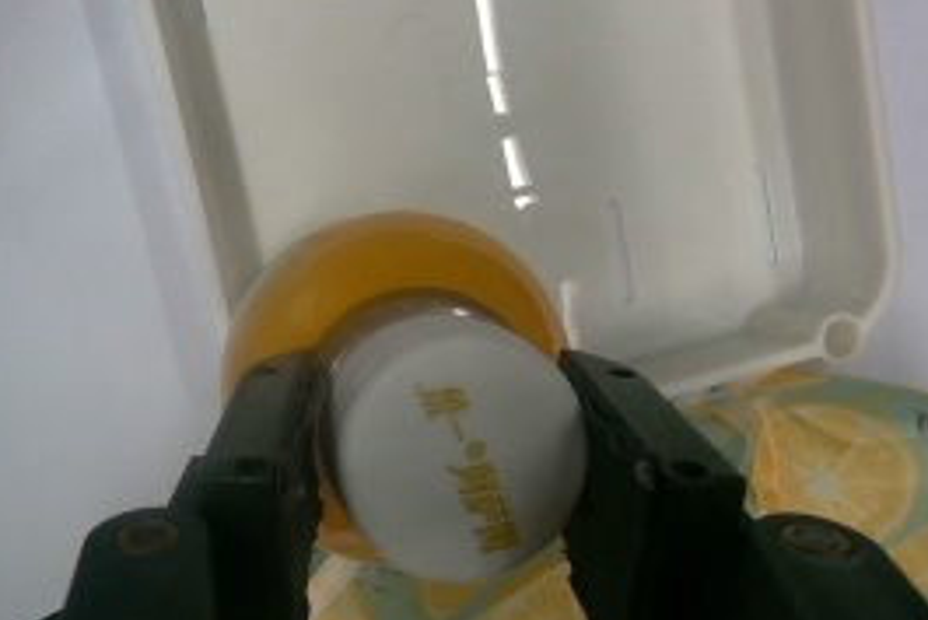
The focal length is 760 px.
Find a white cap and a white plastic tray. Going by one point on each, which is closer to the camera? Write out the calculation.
White cap: at (456, 415), depth: about 8.9 cm
White plastic tray: at (621, 110), depth: about 25.0 cm
Depths: 8.9 < 25.0
Closer: white cap
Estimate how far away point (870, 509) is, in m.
0.21
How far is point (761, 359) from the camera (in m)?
0.23
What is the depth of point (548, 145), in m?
0.25
